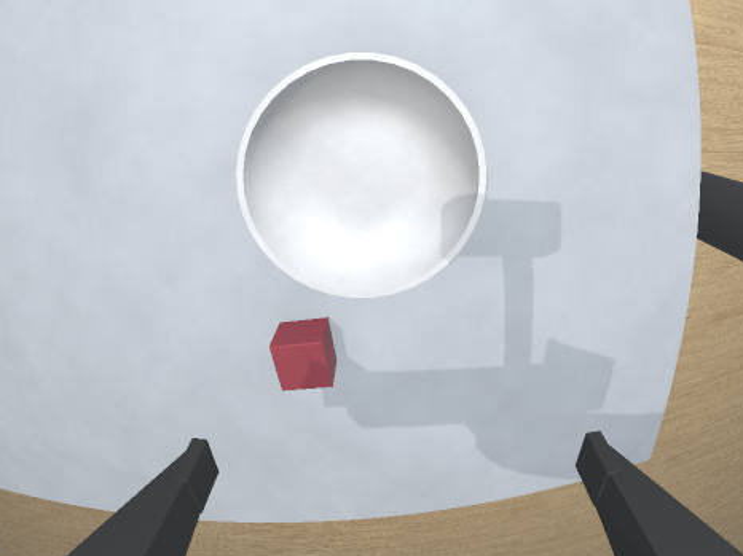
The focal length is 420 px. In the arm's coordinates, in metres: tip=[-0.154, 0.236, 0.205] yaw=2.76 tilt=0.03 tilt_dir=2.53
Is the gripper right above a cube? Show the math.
Cube: pixel (303, 354)
Spot straight below the gripper: (387, 300)
Offset right in the image: about -0.041 m
Offset up in the image: about -0.014 m
Image right, in the arm's axes = (cos(yaw), sin(yaw)) = (cos(2.76), sin(2.76)) = (-0.928, 0.372)
Image up, in the arm's axes = (-sin(yaw), cos(yaw)) = (-0.372, -0.928)
Move = offset right * image right + offset up * image up = -0.041 * (-0.928, 0.372) + (-0.014) * (-0.372, -0.928) = (0.043, -0.002) m
Goal = tip + move = (-0.154, 0.236) + (0.043, -0.002) = (-0.111, 0.234) m
Distance to move = sqrt(0.043^2 + (-0.002)^2) = 0.043 m
Lined up (within 0.02 m)? 0.043 >= 0.02, so no
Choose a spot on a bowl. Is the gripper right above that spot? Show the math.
Bowl: pixel (361, 174)
Spot straight below the gripper: (387, 300)
Offset right in the image: about -0.010 m
Offset up in the image: about 0.066 m
Image right, in the arm's axes = (cos(yaw), sin(yaw)) = (cos(2.76), sin(2.76)) = (-0.928, 0.372)
Image up, in the arm's axes = (-sin(yaw), cos(yaw)) = (-0.372, -0.928)
Move = offset right * image right + offset up * image up = -0.010 * (-0.928, 0.372) + 0.066 * (-0.372, -0.928) = (-0.015, -0.065) m
Goal = tip + move = (-0.154, 0.236) + (-0.015, -0.065) = (-0.169, 0.171) m
Distance to move = sqrt((-0.015)^2 + (-0.065)^2) = 0.067 m
Lined up (within 0.02 m)? 0.067 >= 0.02, so no
